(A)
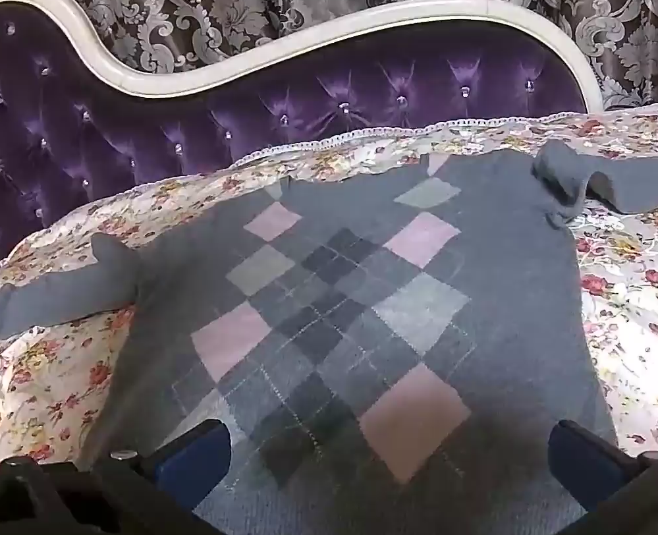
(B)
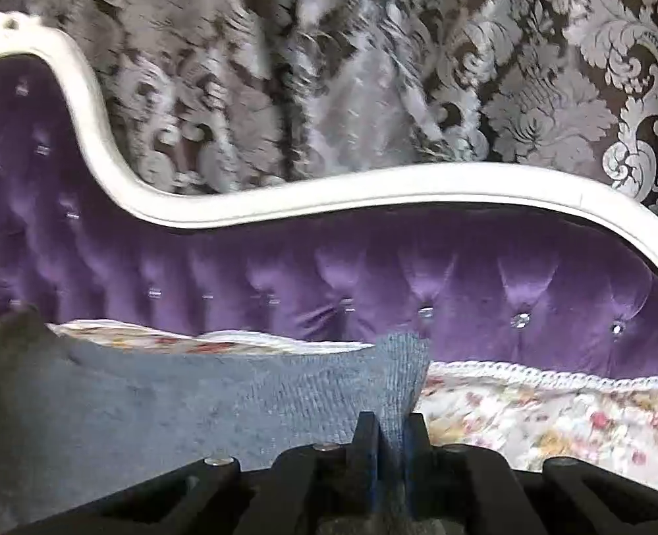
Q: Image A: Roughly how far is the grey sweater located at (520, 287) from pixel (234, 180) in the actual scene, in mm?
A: 435 millimeters
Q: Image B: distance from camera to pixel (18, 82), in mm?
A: 628 millimeters
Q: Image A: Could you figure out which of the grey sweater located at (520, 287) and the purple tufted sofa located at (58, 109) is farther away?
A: The purple tufted sofa
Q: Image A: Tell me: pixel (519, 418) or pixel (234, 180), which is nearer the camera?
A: Pixel (519, 418)
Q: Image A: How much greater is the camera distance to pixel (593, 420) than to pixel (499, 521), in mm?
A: 37 millimeters
